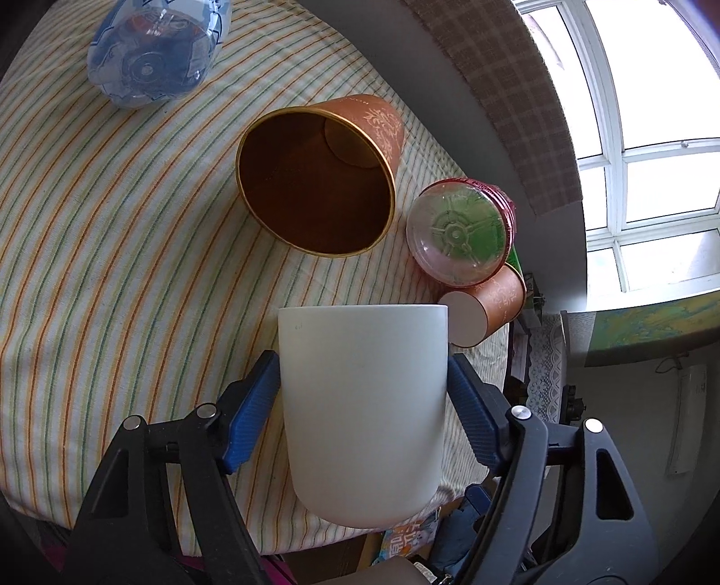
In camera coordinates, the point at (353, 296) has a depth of 17 centimetres.
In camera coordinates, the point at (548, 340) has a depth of 93 centimetres.
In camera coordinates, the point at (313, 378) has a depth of 9 centimetres.
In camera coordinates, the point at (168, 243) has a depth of 9 centimetres.
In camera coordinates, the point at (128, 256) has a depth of 8 centimetres.
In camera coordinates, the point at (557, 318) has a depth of 94 centimetres.
